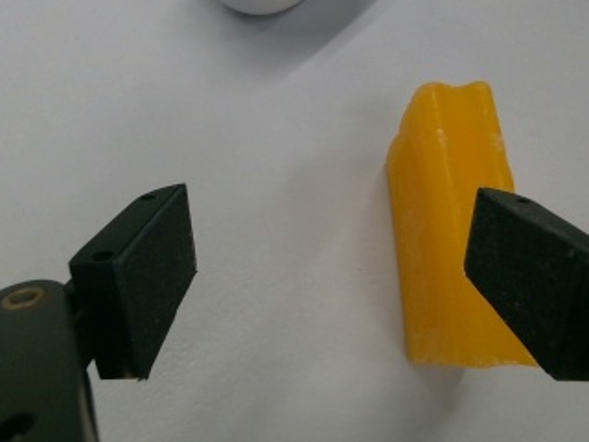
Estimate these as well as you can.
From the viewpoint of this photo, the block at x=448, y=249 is 141mm away.
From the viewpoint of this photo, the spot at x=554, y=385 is 184mm away.
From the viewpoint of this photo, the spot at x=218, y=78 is 236mm away.
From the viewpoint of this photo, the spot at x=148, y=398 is 178mm away.
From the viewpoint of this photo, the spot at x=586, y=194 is 217mm away.
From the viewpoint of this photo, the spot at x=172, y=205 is 95mm away.
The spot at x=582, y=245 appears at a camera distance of 72mm.
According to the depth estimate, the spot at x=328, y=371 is 184mm from the camera.
